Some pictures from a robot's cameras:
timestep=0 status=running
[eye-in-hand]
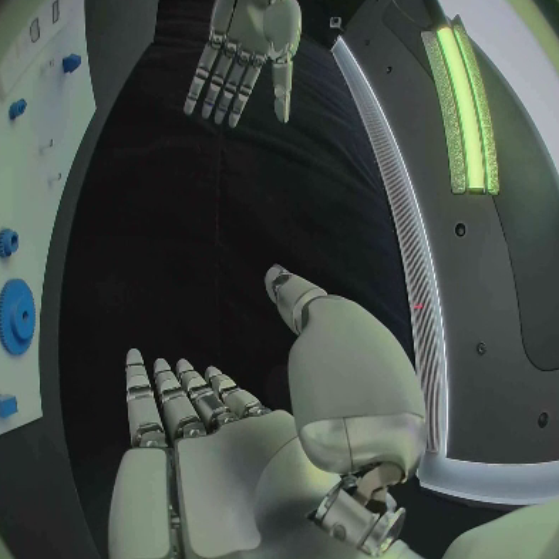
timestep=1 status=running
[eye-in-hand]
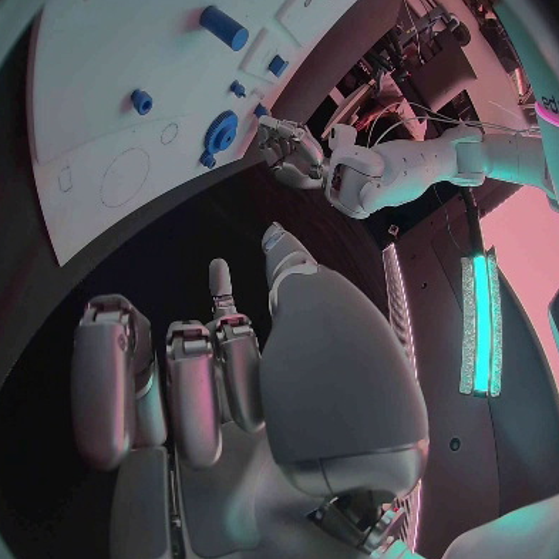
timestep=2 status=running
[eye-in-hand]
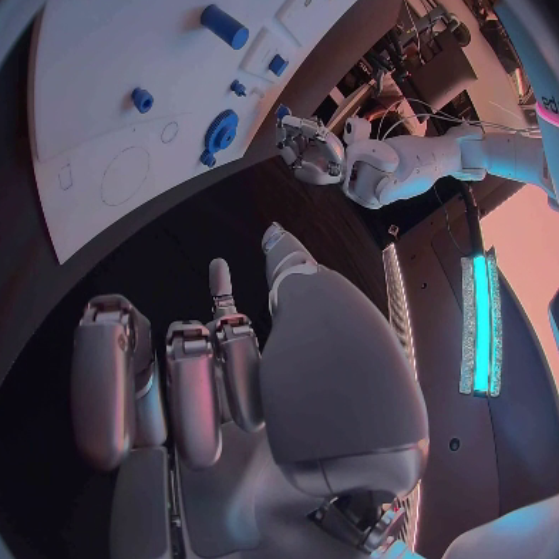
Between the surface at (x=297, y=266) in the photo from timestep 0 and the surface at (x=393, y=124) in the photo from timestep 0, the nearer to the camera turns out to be the surface at (x=297, y=266) in the photo from timestep 0.
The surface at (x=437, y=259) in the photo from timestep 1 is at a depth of 1696 mm.
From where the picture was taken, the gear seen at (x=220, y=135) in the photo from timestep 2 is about 248 mm away.
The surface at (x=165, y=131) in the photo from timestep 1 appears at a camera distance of 166 mm.
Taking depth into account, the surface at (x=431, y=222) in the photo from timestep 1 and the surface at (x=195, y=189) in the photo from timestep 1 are 2881 mm apart.
